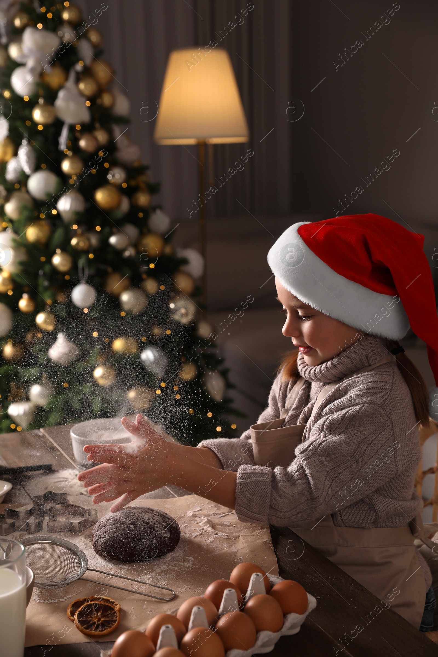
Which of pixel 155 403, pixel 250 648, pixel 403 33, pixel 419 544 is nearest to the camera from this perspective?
pixel 250 648

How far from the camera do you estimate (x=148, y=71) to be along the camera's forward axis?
3.09 m

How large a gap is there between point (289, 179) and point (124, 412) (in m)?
2.66

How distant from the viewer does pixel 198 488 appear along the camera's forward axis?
2.81 ft

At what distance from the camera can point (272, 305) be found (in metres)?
3.43

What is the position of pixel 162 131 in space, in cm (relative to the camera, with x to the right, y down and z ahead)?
(-23, -81, 236)

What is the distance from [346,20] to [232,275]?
4.69 feet

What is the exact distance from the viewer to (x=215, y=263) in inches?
123

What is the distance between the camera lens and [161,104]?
2342 millimetres

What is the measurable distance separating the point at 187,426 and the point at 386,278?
4.19 feet

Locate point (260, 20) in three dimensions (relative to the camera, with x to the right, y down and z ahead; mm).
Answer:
(245, -1807, 3355)

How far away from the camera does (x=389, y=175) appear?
2871 mm

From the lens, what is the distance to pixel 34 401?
6.39 feet

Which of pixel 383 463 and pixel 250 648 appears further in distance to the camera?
pixel 383 463

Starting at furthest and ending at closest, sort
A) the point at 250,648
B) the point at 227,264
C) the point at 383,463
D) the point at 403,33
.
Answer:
the point at 227,264 > the point at 403,33 > the point at 383,463 > the point at 250,648

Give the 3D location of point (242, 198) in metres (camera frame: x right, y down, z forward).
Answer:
(0.15, -0.81, 3.58)

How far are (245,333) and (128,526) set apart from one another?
229 centimetres

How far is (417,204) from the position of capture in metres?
2.76

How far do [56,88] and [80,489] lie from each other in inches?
59.2

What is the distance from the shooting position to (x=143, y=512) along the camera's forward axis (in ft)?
2.68

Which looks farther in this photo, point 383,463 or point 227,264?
point 227,264

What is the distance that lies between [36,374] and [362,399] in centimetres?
156

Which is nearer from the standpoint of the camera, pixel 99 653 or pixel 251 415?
pixel 99 653
